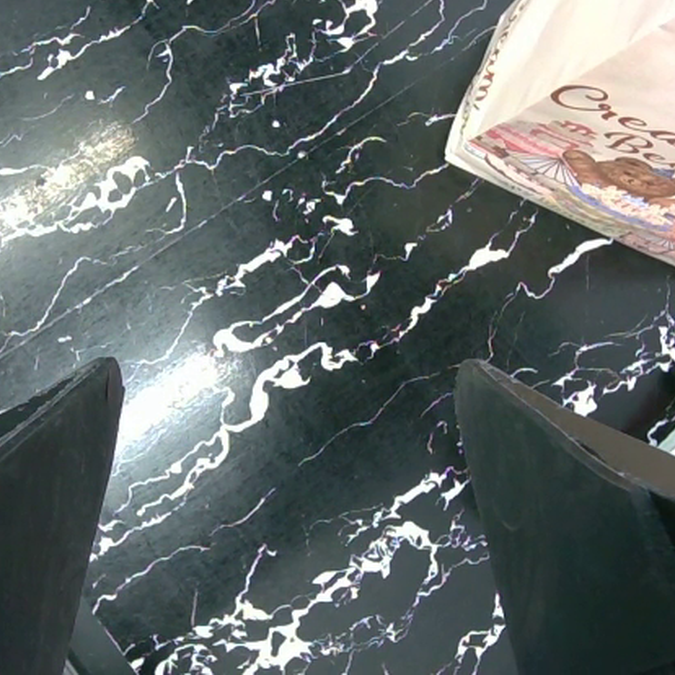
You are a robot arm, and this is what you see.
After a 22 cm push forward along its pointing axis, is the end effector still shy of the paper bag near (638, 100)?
no
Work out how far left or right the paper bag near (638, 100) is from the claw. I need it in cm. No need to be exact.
13 cm right
